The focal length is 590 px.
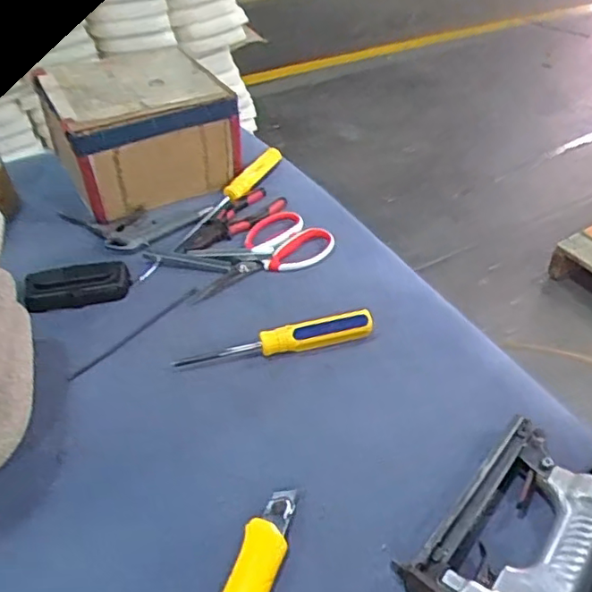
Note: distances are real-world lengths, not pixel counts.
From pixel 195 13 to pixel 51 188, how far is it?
113.4 cm

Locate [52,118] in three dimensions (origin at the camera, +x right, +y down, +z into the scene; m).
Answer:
(-0.324, -0.236, 0.790)

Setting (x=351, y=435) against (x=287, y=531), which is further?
(x=351, y=435)

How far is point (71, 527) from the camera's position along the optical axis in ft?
1.50

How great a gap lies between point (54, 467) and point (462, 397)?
0.36 meters

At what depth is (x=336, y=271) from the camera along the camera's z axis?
68.6 cm

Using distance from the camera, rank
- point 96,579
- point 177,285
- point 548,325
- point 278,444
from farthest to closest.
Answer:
1. point 548,325
2. point 177,285
3. point 278,444
4. point 96,579

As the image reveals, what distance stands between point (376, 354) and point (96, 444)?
0.28m

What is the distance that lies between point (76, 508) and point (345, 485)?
8.40 inches

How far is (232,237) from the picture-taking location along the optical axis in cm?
73.0

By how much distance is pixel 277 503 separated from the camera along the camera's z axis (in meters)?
0.46

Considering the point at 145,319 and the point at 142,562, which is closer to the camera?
the point at 142,562

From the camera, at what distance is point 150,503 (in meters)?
0.47

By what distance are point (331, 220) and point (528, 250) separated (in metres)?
1.35

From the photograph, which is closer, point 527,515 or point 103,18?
point 527,515

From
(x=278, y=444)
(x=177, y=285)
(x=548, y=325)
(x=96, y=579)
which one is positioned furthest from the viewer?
(x=548, y=325)

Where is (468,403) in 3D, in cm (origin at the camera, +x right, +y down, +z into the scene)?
(15.9, 10.0, 54.9)

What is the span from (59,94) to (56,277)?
27.2 centimetres

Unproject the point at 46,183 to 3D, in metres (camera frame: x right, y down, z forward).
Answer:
(-0.363, -0.163, 0.863)

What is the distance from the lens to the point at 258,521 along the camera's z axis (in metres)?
0.44

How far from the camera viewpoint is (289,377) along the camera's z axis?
0.57 m

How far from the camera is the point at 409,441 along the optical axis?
1.695 ft

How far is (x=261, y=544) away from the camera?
1.423 feet
